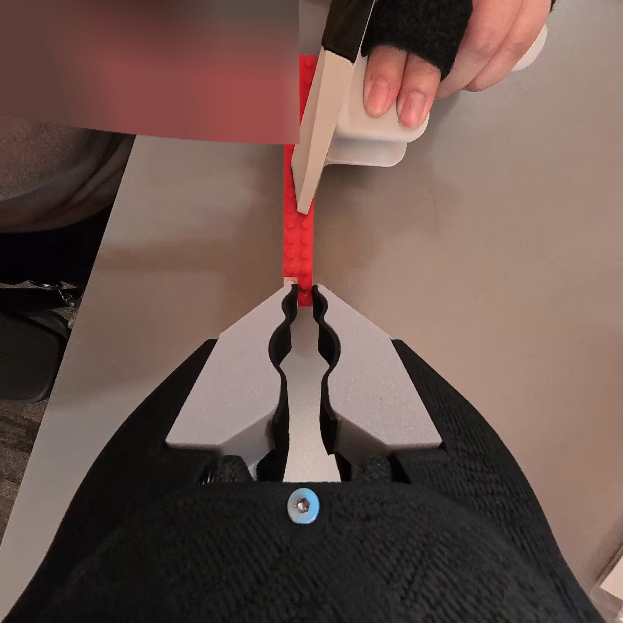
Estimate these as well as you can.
Looking through the camera, pixel (73,391) is about 22.5 cm away.
The distance from the camera to pixel (186,157) is 21.4 cm.
From the lens, pixel (486,431) is about 6.8 cm away.
The z-distance from the camera to the grey table at (478,267) is 22.1 cm.
The distance separating pixel (73,391) and the grey table at (478,267) is roughly 34.0 cm.
The distance of pixel (186,157) from pixel (26,226) is about 21.3 cm.
Pixel (594,93) has a depth from the camera of 21.3 cm.
